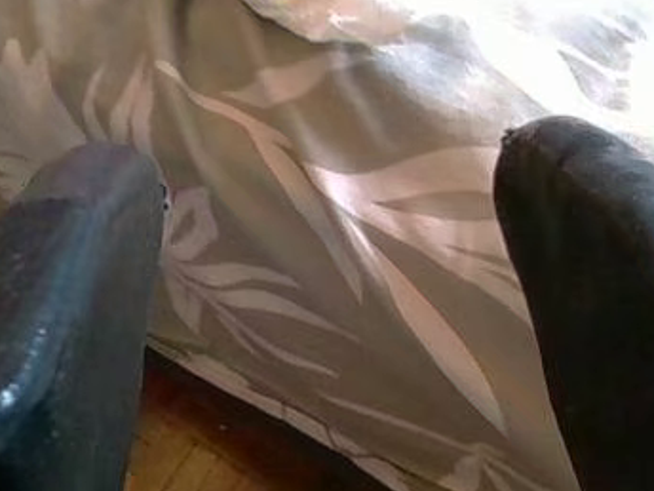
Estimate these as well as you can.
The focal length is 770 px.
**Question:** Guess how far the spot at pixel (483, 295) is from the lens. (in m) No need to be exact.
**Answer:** I'd estimate 0.24 metres.

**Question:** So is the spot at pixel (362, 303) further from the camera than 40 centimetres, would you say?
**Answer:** no

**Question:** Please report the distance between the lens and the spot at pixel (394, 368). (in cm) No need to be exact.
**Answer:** Somewhere near 29 centimetres.

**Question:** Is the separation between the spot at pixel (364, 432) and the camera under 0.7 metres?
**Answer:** yes

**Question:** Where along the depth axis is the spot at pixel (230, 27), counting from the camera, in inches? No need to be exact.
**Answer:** Looks like 10 inches.

